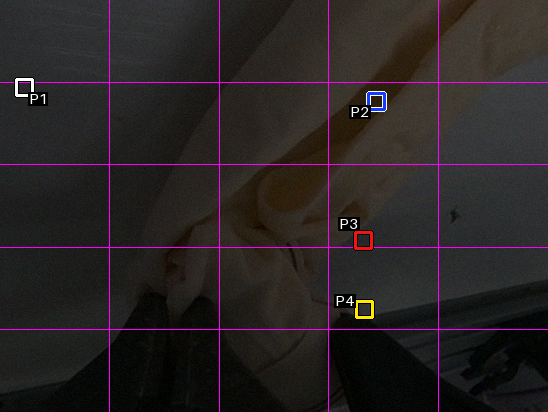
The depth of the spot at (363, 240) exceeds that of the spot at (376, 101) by 0.093 metres.
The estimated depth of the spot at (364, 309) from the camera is 0.294 metres.
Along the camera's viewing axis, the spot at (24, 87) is 0.117 metres out.
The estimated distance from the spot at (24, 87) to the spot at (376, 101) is 0.081 metres.
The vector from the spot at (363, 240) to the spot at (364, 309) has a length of 0.066 metres.
